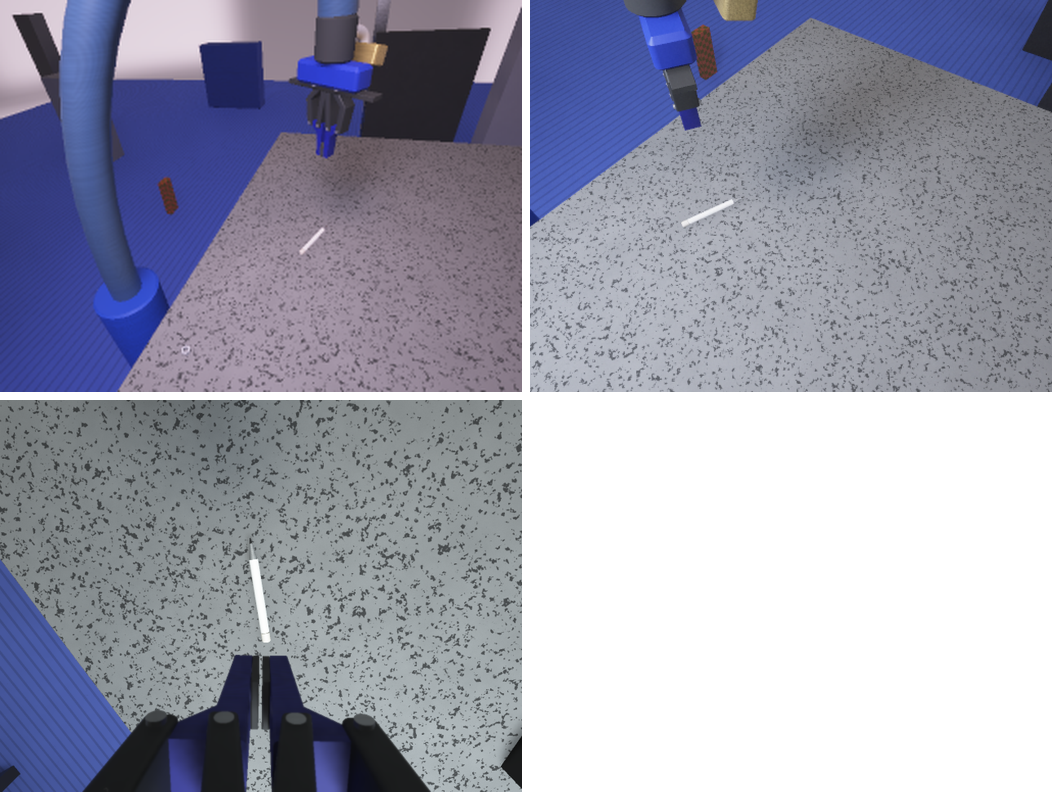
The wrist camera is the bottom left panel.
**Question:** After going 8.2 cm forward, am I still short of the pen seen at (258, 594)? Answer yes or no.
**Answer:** yes

